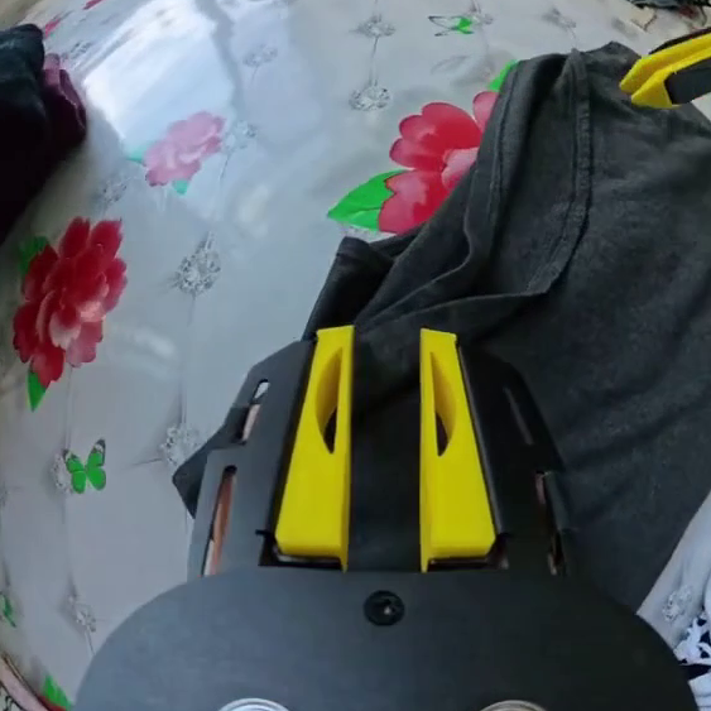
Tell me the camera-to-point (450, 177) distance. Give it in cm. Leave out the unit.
22.4
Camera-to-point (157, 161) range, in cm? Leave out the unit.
25.5
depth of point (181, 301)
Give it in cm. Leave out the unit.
22.9
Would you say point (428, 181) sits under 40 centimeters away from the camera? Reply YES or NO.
YES.
